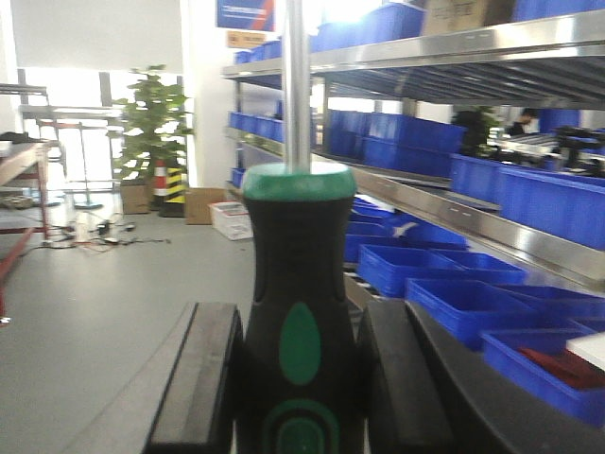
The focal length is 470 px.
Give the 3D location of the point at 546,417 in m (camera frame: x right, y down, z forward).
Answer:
(0.036, 0.031, 0.070)

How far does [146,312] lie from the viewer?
2540 millimetres

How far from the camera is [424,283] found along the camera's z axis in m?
1.94

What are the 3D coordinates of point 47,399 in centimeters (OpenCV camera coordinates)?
(-98.0, 72.0, 181.9)

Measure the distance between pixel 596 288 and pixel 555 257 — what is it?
0.12m

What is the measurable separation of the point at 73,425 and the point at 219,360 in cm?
193.6

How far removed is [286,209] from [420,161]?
254.3 cm

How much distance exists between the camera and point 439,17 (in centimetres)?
157.0

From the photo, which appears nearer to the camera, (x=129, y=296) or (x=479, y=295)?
(x=479, y=295)

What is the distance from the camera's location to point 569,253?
114.8cm

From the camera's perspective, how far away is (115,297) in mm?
2703

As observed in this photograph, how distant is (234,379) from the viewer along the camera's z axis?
0.10m

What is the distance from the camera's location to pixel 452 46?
4.682 ft

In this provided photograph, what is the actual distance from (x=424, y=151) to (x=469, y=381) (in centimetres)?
256.9

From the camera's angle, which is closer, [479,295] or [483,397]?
[483,397]

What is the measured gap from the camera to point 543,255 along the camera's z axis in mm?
1214

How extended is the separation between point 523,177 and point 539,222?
131mm

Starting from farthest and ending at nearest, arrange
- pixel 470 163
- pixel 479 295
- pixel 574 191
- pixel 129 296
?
1. pixel 129 296
2. pixel 479 295
3. pixel 470 163
4. pixel 574 191

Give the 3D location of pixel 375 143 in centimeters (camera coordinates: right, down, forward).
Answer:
(41.6, -39.4, 264.7)

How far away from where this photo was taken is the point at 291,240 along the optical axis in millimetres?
102

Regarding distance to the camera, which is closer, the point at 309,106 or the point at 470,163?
the point at 309,106

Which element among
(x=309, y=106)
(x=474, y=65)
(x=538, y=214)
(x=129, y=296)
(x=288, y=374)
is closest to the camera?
(x=288, y=374)

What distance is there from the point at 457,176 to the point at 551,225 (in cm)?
63.1
